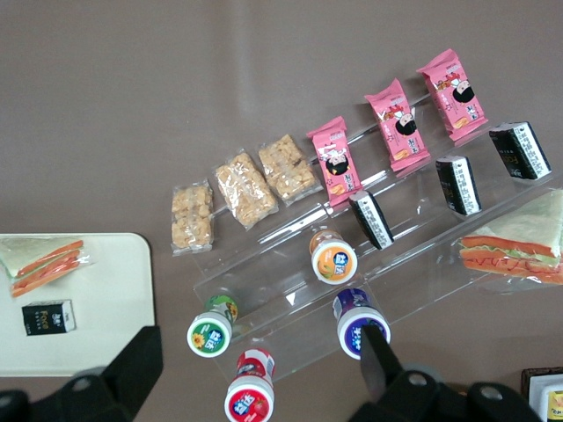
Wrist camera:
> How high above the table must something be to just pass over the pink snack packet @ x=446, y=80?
2.7 in
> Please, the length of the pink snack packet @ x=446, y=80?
4.7 in
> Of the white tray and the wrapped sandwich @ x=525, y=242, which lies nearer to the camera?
the wrapped sandwich
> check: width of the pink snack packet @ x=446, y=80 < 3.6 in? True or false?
true
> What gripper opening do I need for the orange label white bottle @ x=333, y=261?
2.1 in
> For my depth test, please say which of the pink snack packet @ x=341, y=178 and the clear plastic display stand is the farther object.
the clear plastic display stand
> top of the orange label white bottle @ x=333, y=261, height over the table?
6.6 in
